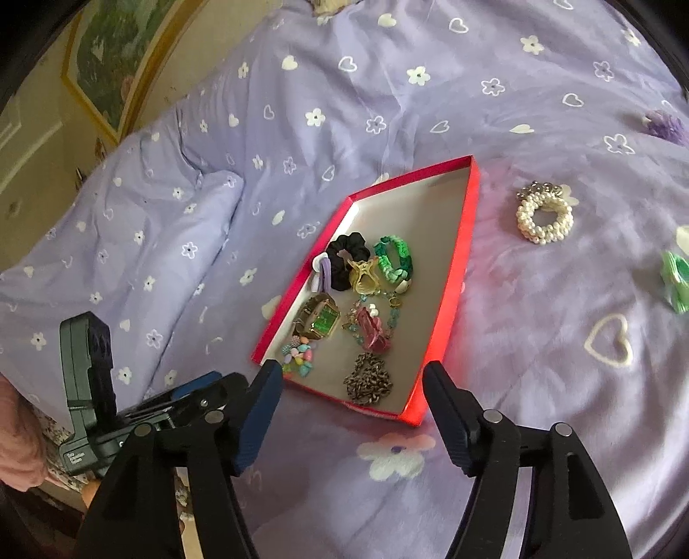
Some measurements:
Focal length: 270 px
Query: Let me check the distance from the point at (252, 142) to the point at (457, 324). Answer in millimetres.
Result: 687
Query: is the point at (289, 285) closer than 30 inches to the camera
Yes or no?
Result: yes
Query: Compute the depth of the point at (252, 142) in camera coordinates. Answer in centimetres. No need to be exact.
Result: 59
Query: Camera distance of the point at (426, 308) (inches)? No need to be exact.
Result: 8
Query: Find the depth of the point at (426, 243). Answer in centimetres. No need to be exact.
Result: 26
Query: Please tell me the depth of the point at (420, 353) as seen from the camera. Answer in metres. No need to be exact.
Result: 0.18
